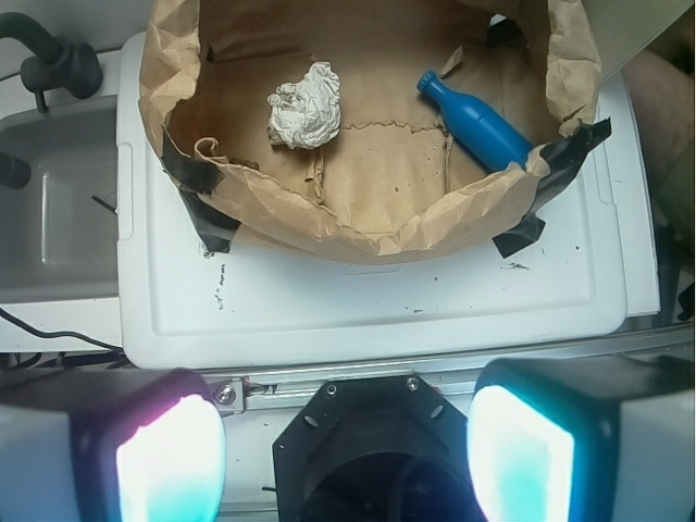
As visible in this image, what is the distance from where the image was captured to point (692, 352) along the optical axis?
10.61 inches

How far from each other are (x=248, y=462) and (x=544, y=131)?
33.9cm

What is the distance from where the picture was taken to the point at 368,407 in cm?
25.1

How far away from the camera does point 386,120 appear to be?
289 millimetres

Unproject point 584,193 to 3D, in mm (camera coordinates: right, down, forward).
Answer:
(205, -59, 278)

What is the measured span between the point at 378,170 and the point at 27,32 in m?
0.292

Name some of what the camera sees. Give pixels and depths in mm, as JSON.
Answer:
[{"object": "grey sink", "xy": [54, 207], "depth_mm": 359}, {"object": "white tray", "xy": [360, 303], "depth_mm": 276}]

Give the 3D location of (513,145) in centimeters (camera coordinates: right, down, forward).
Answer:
(13.3, -8.8, 25.4)

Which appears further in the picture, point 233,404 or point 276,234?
point 233,404

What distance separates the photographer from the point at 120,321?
28.4 cm

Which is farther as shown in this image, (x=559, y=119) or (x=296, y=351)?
(x=296, y=351)

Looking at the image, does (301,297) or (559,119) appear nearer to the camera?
(559,119)

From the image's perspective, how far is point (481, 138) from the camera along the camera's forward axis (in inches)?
10.31

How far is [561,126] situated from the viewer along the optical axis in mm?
183

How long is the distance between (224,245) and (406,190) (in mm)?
149

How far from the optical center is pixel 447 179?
0.917ft

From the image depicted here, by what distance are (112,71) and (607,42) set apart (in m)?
0.422

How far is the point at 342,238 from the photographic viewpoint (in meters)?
0.156
